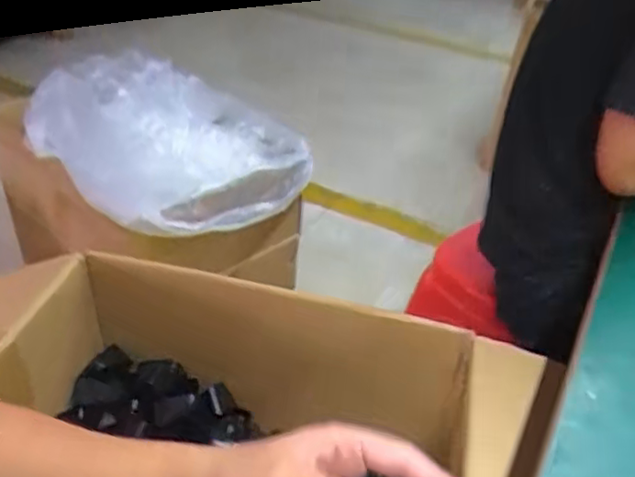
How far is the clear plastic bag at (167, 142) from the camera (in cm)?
100.9
